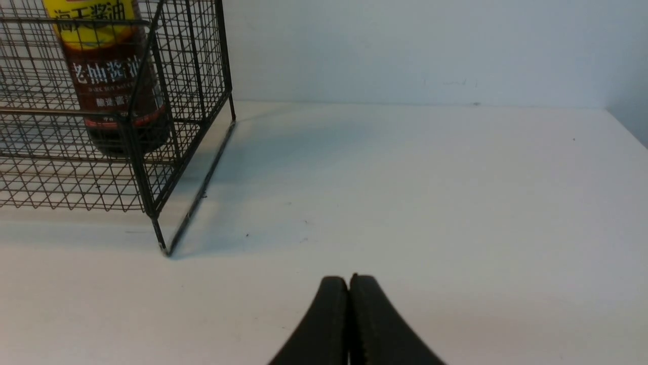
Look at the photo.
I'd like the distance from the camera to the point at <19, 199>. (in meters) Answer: 0.419 m
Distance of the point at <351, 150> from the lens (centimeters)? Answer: 49.2 cm
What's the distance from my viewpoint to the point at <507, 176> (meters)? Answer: 0.450 m
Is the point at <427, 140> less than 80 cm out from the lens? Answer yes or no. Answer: Yes
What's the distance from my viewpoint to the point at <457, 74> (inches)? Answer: 21.9 in
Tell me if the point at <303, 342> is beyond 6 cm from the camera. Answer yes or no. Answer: Yes
